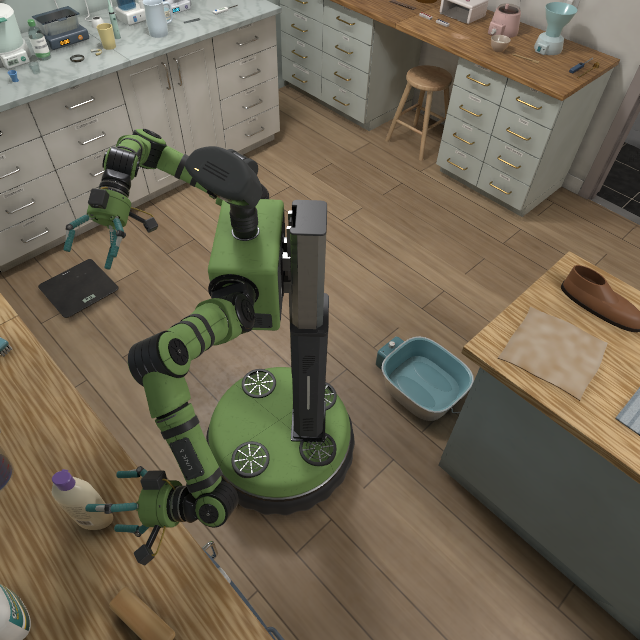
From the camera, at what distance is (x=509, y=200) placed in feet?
10.385

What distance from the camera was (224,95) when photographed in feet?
10.268

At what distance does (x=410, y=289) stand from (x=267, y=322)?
1573 millimetres

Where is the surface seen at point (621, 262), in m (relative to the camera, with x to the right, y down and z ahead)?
(1.661, -0.317, 3.013)

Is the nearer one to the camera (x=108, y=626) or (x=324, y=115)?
(x=108, y=626)

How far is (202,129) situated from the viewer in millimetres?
3159

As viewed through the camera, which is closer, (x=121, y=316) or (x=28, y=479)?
(x=28, y=479)

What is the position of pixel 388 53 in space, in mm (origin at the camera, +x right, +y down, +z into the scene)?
(434, -1689, 3465)

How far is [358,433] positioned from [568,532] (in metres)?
0.860

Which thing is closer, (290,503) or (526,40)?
(290,503)

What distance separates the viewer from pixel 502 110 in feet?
9.494

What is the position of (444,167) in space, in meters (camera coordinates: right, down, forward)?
(0.772, -0.946, 3.391)

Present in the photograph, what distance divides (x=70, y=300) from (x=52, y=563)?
1.850 m

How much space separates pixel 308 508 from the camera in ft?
6.658

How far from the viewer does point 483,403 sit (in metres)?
1.764

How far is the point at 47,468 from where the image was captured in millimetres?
1239

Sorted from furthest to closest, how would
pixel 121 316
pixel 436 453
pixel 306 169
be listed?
pixel 306 169 → pixel 121 316 → pixel 436 453

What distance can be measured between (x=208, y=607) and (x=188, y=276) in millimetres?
2029

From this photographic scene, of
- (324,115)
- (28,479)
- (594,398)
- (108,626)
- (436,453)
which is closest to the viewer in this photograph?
(108,626)

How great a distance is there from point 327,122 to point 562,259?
2474mm

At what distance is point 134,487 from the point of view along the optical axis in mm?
1215

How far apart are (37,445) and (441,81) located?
304.4 cm

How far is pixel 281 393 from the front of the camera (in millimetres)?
2149
